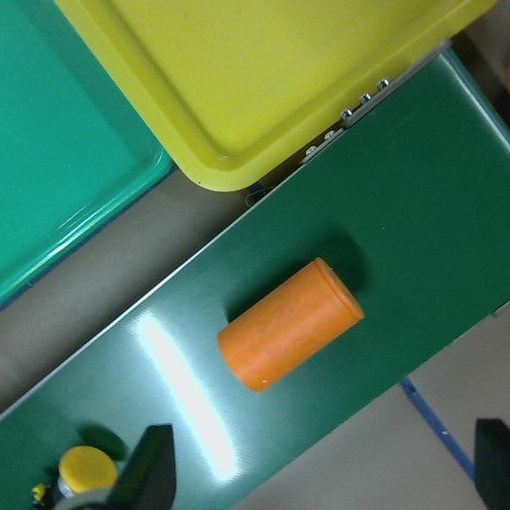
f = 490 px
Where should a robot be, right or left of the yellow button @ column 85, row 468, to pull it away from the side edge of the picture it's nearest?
right

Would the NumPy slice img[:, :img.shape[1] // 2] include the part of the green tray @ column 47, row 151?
yes

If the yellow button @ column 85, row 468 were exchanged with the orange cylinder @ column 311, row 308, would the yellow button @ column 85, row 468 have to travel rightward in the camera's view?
yes

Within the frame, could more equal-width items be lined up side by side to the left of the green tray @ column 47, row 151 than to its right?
no

